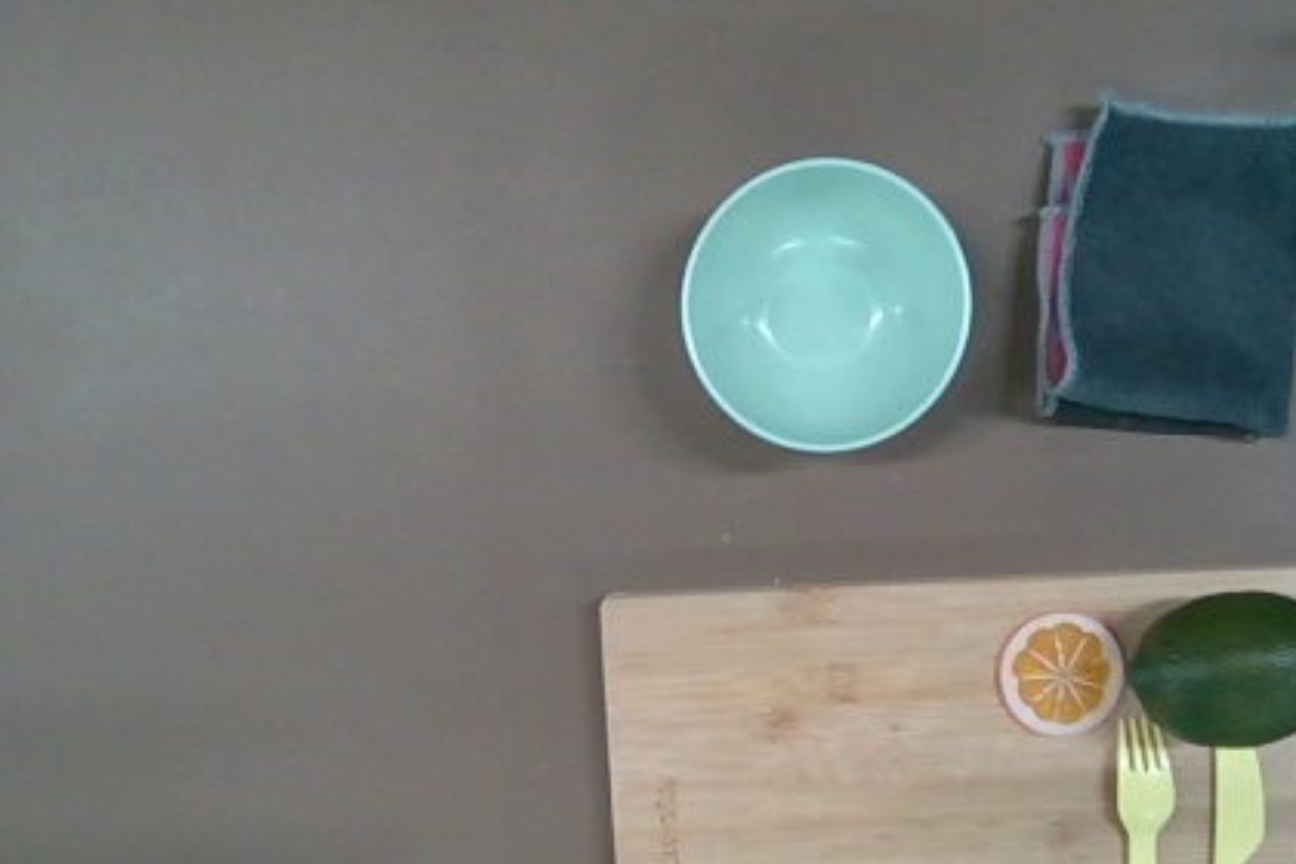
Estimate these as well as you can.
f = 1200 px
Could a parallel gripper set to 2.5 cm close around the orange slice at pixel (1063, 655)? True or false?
False

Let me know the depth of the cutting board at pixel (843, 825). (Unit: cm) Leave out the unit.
56.8

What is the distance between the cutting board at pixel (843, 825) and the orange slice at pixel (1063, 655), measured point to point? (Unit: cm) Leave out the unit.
13.0

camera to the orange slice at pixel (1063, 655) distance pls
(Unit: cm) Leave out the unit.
55.0

